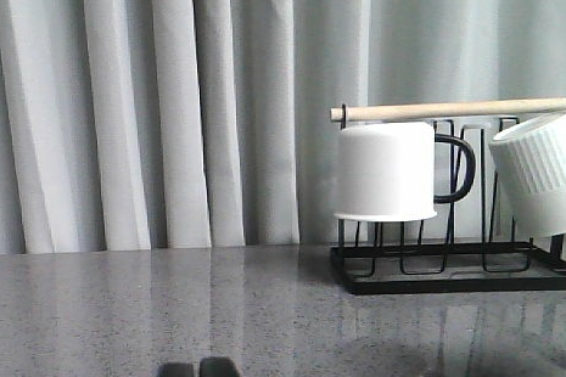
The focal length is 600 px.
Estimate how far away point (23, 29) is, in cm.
72.0
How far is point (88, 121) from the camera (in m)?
0.774
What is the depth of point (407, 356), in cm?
45.9
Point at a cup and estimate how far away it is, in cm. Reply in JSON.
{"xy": [384, 158], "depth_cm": 54.3}
